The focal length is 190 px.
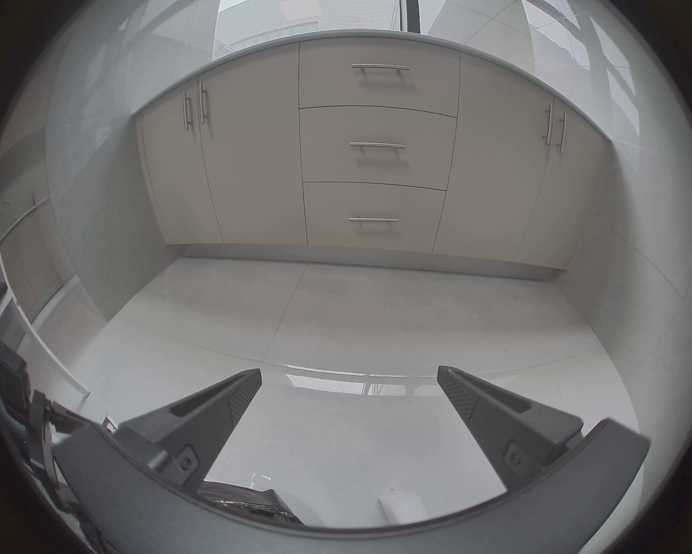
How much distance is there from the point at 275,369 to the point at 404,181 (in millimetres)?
615

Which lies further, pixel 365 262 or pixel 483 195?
pixel 365 262

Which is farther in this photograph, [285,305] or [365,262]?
[365,262]

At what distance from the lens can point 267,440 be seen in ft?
0.868

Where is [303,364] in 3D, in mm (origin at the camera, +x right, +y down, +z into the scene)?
(-101, 203, 410)

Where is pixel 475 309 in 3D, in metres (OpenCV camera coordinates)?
(0.440, 0.107, 0.557)

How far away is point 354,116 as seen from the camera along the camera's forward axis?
1.358ft

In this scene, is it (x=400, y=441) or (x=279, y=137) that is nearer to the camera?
(x=400, y=441)

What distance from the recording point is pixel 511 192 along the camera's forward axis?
46.2cm

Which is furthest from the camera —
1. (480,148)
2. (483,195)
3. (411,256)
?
(411,256)

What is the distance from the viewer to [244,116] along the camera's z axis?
0.418 meters

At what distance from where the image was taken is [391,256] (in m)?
0.714

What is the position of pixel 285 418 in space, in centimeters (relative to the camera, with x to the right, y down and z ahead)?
(-12.1, 27.8, 30.5)

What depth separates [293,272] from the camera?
72.5cm

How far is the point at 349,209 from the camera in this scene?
1.892ft

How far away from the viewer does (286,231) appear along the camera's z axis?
64.1cm

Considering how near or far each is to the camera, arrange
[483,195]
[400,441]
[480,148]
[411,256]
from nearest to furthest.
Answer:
[400,441], [480,148], [483,195], [411,256]

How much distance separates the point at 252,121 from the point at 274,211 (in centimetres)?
30.5

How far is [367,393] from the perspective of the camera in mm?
357

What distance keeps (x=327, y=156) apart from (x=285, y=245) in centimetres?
38.3

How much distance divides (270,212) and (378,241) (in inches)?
15.38

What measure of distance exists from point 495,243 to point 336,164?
0.618 m

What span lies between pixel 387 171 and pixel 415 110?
193mm
